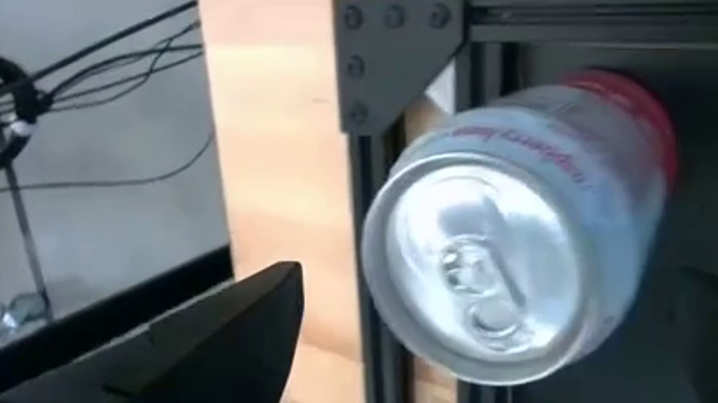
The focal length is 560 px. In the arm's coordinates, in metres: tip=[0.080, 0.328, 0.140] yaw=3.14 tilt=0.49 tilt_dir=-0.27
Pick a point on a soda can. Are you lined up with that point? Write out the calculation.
Soda can: pixel (516, 211)
Spot straight below the gripper: (502, 280)
Gap right in the image ≈ 0.002 m
Gap up in the image ≈ 0.015 m
Image right, in the arm's axes = (cos(yaw), sin(yaw)) = (cos(3.14), sin(3.14)) = (-1.000, 0.002)
Image up, in the arm's axes = (-sin(yaw), cos(yaw)) = (-0.002, -1.000)
Move = gap right · image right + gap up · image up = 0.002 · (-1.000, 0.002) + 0.015 · (-0.002, -1.000) = (-0.002, -0.015) m
Goal = tip + move = (0.080, 0.328) + (-0.002, -0.015) = (0.078, 0.313) m
Distance to move = √((-0.002)² + (-0.015)²) = 0.015 m
Lined up (within 0.02 m)? 0.015 < 0.02, so yes
